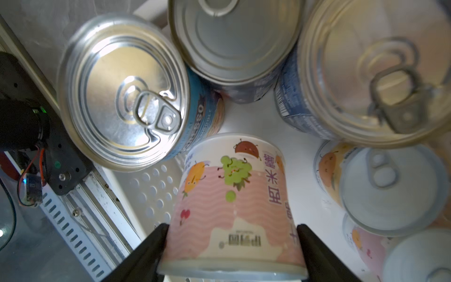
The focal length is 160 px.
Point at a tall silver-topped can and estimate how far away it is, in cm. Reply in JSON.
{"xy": [235, 38], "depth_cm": 9.0}
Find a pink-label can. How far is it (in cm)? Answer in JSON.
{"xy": [232, 238], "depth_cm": 6.4}
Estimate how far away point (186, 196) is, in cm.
8.0
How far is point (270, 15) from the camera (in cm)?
8.6
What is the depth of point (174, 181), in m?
0.203
